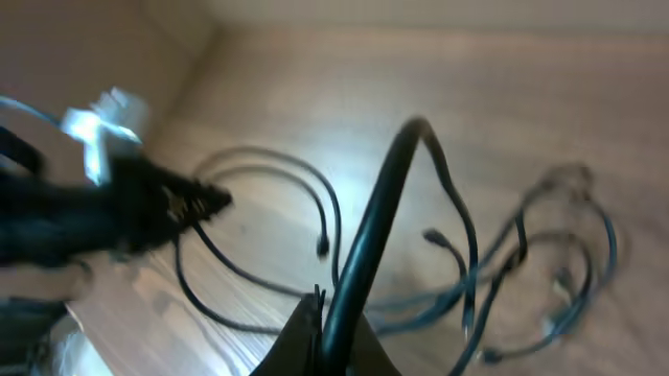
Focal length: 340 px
Could you tell me how far apart the surface at (348, 122) and the surface at (462, 55) really are?
A. 20.4cm
B. 14.2cm
C. 29.5cm
A
Could you tell me how far apart the surface at (592, 78) and the surface at (60, 258) really are?
A. 57.7cm
B. 112.5cm
A
Could you tell me how far apart the surface at (483, 256) and the surface at (304, 179) really are?
A. 53.9cm
B. 30.2cm
B
depth from camera for the surface at (462, 55)
A. 13.7cm
B. 26.7cm
C. 100.7cm
D. 51.8cm
D
Verify: the surface at (592, 78) has smaller depth from the camera than the surface at (304, 179).
A. Yes
B. No
A
Which is the far one, the surface at (348, 122) or the surface at (483, 256)?
A. the surface at (348, 122)
B. the surface at (483, 256)
A
